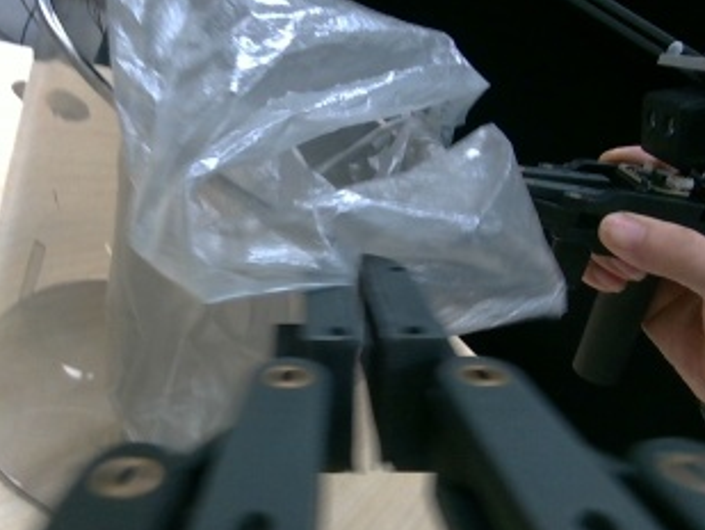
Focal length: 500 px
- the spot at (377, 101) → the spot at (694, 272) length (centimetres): 16.8
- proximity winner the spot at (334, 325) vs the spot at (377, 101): spot at (334, 325)
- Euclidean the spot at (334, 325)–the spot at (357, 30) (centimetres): 8.0
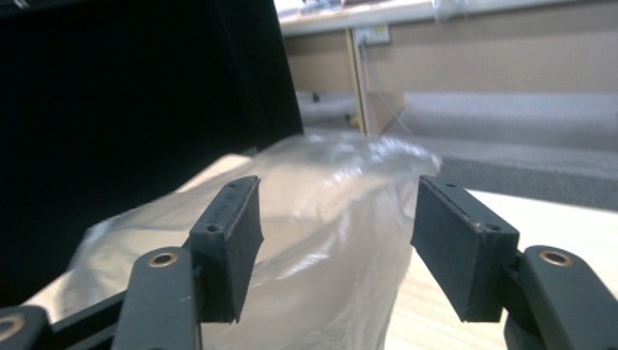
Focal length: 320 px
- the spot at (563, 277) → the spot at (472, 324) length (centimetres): 29.6
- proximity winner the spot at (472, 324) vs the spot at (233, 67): spot at (472, 324)
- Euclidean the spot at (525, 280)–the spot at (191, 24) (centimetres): 118.9
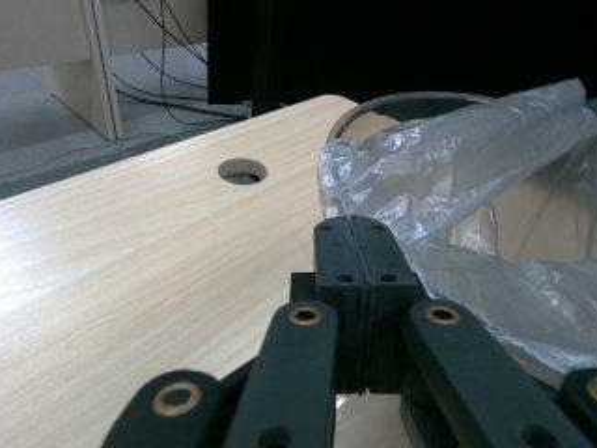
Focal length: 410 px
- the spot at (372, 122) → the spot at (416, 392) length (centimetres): 15.9
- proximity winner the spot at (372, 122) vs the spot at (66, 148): spot at (372, 122)
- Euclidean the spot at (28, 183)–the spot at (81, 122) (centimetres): 46.1
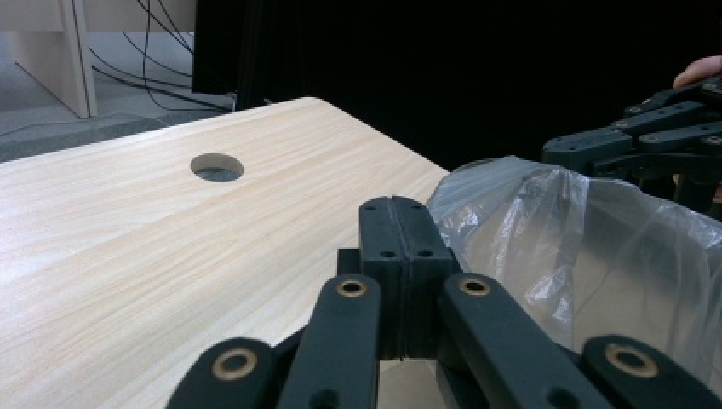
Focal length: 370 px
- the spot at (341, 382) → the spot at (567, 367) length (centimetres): 3.1
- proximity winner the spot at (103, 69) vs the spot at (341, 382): spot at (341, 382)
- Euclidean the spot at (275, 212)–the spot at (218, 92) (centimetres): 134.5
